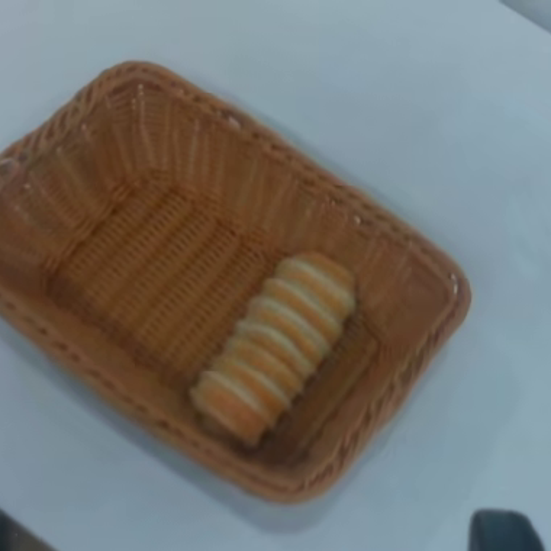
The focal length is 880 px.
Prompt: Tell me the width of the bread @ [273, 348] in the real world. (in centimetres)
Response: 6.1 cm.

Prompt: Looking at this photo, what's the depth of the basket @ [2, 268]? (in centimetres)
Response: 57.8 cm.

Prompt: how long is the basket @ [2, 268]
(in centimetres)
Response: 30.2 cm.

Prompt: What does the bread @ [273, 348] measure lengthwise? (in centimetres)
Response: 14.1 cm.

